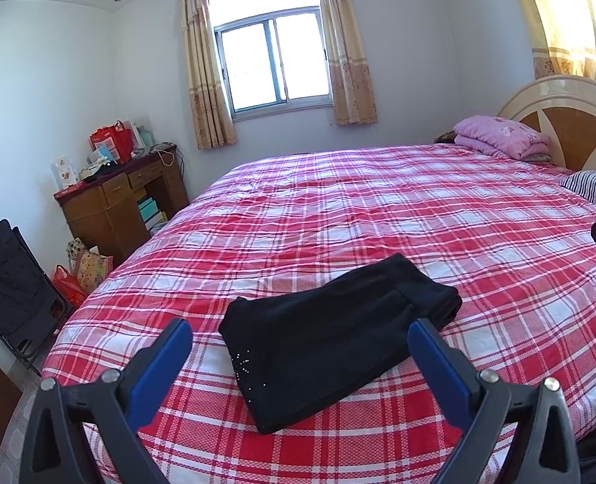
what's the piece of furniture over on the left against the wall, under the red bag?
a brown wooden desk

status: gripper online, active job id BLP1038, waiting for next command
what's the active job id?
BLP1038

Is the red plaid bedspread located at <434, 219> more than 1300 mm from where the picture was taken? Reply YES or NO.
NO

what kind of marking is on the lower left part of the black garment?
small shiny white dots

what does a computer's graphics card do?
it renders the images and video that get shown on the screen.

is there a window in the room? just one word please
yes

